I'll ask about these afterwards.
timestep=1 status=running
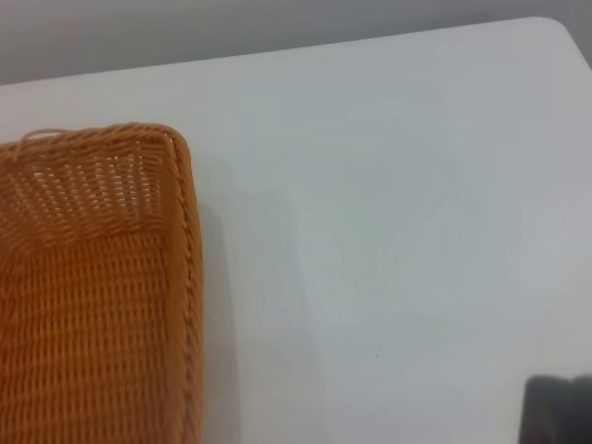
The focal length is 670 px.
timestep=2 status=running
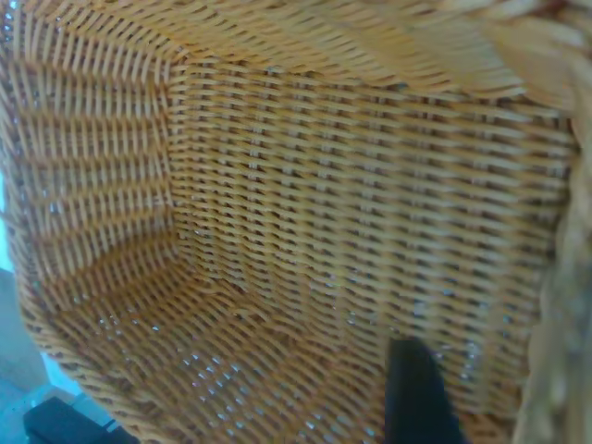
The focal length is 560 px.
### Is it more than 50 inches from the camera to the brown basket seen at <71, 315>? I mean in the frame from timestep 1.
no

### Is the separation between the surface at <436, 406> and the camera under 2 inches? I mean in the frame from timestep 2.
no

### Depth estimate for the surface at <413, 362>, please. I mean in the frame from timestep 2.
4.3 inches

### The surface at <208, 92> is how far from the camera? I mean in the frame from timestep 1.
26.6 inches

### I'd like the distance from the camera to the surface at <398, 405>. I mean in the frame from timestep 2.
3.7 inches

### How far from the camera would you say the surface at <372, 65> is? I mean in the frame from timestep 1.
27.1 inches

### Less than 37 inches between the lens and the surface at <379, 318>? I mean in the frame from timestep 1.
yes

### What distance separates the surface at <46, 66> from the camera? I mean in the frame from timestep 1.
30.4 inches

